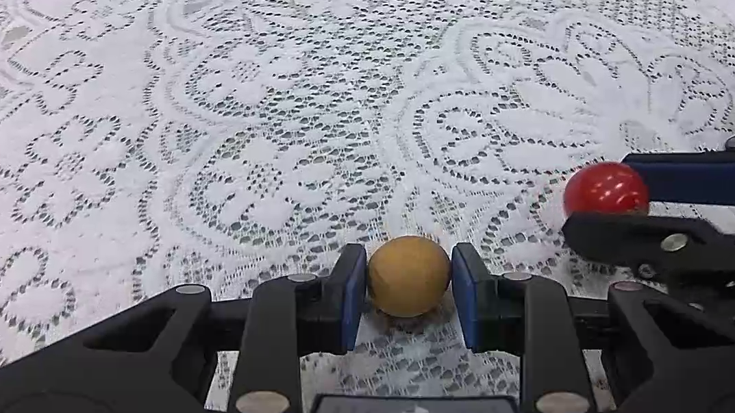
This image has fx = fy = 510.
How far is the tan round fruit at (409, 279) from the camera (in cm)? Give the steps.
Physical size ≈ 2.6 cm
Opposite edges: (409, 235), (409, 319)
Size in the image = 319 - 235 = 84 px
Distance = focal length × physical size / size in the image = 510 × 2.6 / 84 = 15.8 cm
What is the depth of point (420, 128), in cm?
23.2
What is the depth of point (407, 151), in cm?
22.1
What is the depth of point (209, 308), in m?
0.090
